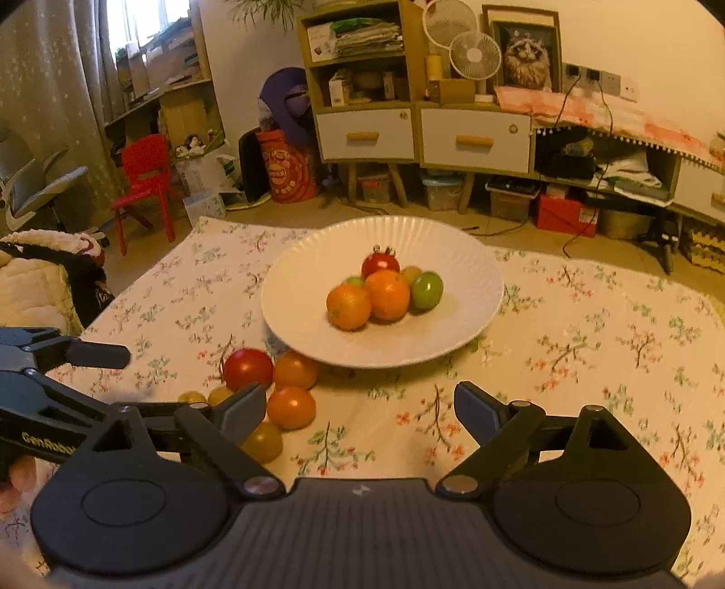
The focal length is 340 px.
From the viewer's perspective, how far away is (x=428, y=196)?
115.9cm

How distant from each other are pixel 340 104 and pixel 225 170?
72.9cm

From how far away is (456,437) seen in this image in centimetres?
20.3

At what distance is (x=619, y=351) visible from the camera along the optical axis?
223 mm

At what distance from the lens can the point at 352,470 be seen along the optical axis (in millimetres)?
195

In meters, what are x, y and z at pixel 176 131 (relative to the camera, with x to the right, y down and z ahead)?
(-0.951, -0.920, 1.390)

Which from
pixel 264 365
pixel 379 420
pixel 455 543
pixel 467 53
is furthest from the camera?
pixel 467 53

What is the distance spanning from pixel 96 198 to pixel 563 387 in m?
2.467

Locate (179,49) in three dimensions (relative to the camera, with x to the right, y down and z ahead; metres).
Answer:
(-1.049, -1.506, 1.309)

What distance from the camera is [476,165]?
0.980m

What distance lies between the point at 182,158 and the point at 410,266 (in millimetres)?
1532

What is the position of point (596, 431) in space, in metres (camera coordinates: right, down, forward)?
(0.064, 0.033, 0.070)

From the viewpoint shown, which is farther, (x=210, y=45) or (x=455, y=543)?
(x=210, y=45)

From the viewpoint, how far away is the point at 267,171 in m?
1.384

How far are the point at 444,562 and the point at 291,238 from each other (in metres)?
0.436

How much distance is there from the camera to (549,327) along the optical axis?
0.261 m

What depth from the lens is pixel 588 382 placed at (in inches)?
8.29

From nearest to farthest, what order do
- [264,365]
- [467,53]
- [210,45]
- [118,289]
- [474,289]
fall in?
[264,365] < [474,289] < [467,53] < [118,289] < [210,45]

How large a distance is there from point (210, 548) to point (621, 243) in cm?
129.5

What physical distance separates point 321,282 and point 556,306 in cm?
22.7

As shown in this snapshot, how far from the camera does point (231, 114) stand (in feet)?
4.884

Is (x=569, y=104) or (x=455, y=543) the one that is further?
(x=569, y=104)

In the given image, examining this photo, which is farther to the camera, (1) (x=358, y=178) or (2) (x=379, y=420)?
(1) (x=358, y=178)
